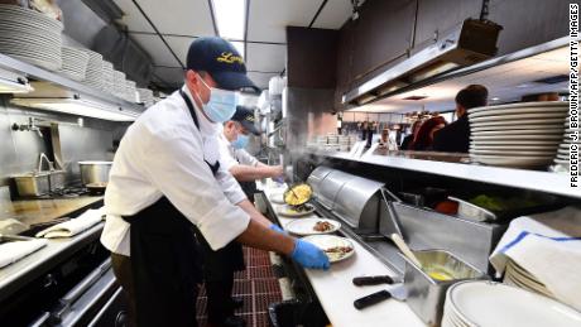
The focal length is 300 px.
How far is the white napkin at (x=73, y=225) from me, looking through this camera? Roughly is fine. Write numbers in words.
One hundred thirty-seven centimetres.

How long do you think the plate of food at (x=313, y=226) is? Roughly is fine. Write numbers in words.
Twenty-six centimetres.

